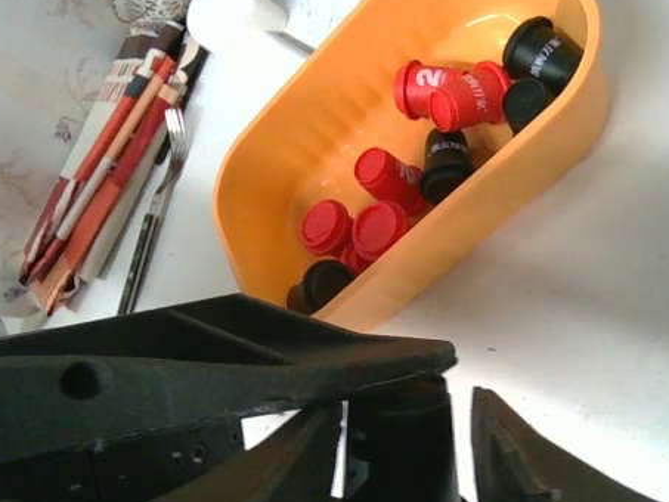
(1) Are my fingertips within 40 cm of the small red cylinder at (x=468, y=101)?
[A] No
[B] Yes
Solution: B
